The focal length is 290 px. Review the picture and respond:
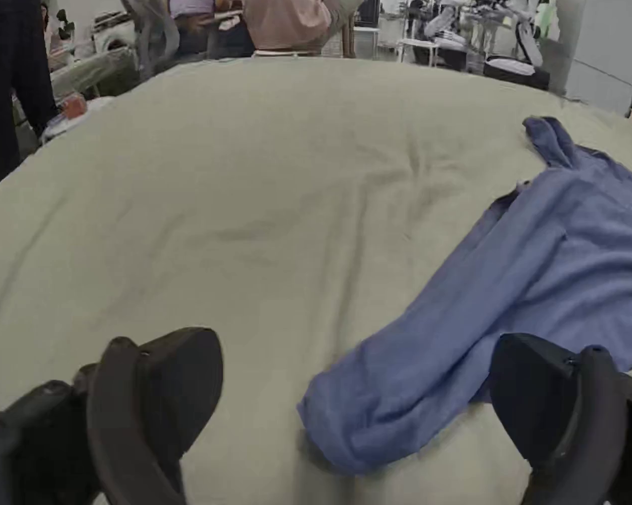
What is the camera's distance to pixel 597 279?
18.0 centimetres

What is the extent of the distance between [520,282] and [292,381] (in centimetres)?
17.9

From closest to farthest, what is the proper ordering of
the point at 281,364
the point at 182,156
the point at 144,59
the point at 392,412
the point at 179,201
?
the point at 392,412 < the point at 281,364 < the point at 179,201 < the point at 182,156 < the point at 144,59

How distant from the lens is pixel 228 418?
151mm

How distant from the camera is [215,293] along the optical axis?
213mm

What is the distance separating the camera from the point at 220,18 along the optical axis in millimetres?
1088

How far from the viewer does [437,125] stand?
1.315 ft

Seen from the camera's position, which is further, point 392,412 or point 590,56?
point 590,56

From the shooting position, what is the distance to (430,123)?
0.407 meters

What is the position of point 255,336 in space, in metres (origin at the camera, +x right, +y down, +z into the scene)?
(-0.041, 0.057, 0.188)

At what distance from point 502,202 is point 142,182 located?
1.427 ft

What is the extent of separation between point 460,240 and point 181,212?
27.4 centimetres

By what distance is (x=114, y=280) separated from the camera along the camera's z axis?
220 millimetres

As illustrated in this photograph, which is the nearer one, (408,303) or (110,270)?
(408,303)

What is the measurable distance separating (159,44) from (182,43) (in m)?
0.140

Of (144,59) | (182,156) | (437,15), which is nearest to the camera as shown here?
(182,156)

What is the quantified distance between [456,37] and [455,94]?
3.617 m

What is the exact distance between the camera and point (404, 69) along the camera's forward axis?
2.260 feet

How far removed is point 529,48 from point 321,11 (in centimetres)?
240.9

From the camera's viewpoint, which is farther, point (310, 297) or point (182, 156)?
point (182, 156)

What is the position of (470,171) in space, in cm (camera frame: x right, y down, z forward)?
(18.9, -9.6, 30.7)

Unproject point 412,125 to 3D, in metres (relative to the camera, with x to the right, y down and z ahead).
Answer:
(0.149, -0.198, 0.398)

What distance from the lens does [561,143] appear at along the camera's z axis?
1.010 ft
